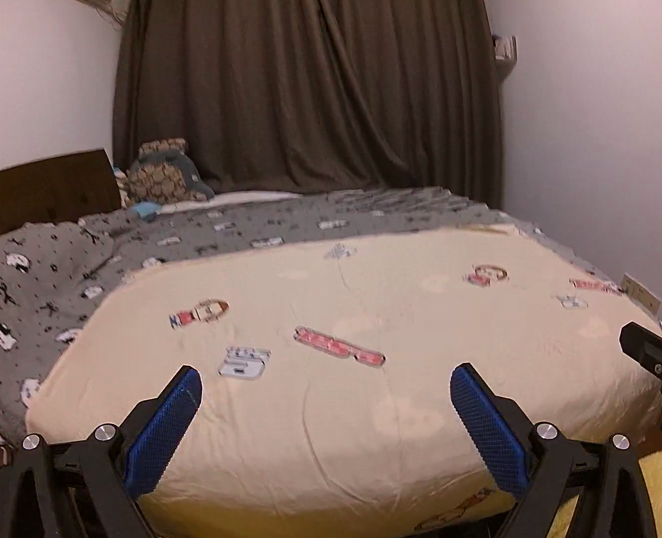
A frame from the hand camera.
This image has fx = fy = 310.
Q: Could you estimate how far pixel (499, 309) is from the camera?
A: 18.6 inches
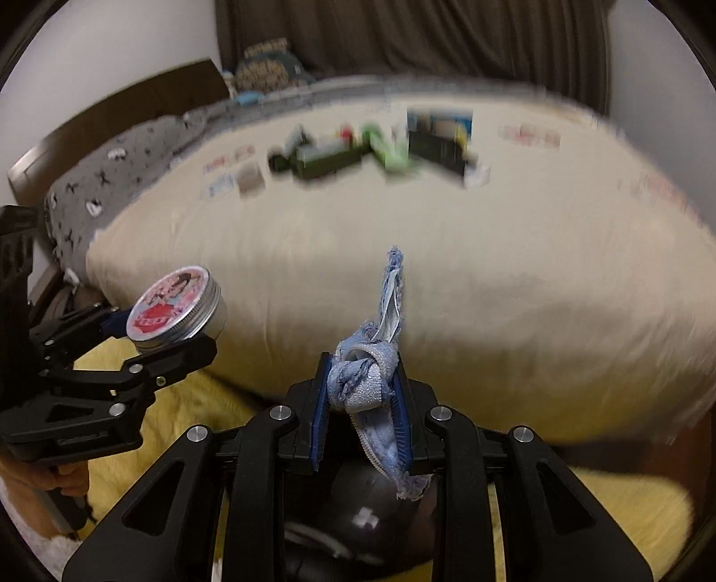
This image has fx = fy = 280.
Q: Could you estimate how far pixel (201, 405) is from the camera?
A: 12.2 inches
